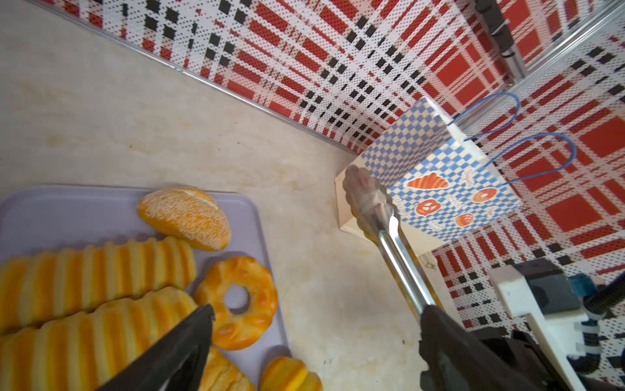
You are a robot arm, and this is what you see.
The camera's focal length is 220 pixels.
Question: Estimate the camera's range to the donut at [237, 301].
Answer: 11.7 inches or so.

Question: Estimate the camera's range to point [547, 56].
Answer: 23.9 inches or so.

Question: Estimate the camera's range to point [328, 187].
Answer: 22.0 inches or so.

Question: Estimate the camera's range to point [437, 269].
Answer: 26.4 inches or so.

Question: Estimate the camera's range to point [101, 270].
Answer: 7.9 inches or so.

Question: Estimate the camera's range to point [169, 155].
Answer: 13.7 inches or so.

